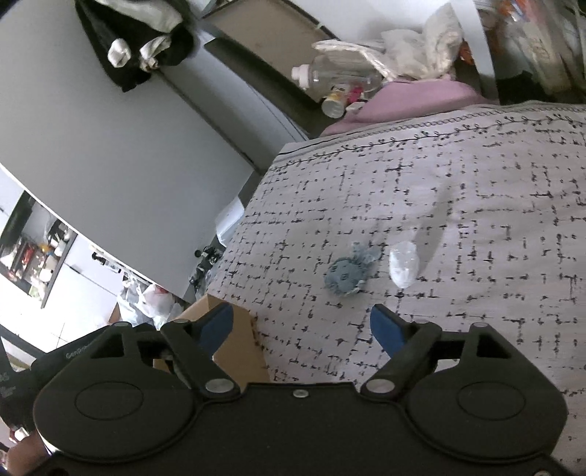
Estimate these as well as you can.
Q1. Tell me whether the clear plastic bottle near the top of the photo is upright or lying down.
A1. Lying on its side

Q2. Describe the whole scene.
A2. A table covered with a patterned cloth holds a small blue-grey object and a small whitish rounded object near its middle. A clear bottle and some plastic bags are at the far end, and part of a brown cardboard box shows at the lower left. Black gripper parts fill the bottom of the view.

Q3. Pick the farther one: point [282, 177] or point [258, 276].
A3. point [282, 177]

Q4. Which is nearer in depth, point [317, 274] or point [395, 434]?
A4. point [395, 434]

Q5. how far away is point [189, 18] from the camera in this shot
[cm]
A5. 79.3

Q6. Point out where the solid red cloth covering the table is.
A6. The cloth isn't solid red; it's pale grey with dark broken lines.

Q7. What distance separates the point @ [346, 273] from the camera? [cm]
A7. 33.1

